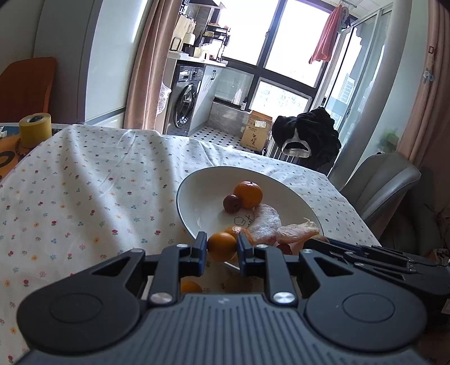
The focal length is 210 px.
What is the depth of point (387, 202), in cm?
74.5
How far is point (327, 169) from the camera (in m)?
1.248
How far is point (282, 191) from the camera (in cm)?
34.1
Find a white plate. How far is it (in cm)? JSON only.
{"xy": [200, 194], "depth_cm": 29.3}
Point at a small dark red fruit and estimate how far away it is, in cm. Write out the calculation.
Position in the image: (232, 202)
Opposite edges: (232, 194), (232, 213)
Apparent span = 213 − 194 = 19 px
True span ≈ 2.7 cm
Depth = focal length × true span / apparent span = 210 × 2.7 / 19 = 29.8 cm
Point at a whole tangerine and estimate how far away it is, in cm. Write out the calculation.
Position in the image: (249, 191)
Opposite edges: (241, 182), (257, 205)
Apparent span = √((257 − 241)² + (205 − 182)²) = 28 px
True span ≈ 4.3 cm
Depth = focal length × true span / apparent span = 210 × 4.3 / 28 = 32.2 cm
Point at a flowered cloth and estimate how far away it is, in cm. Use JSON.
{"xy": [92, 194], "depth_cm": 23.6}
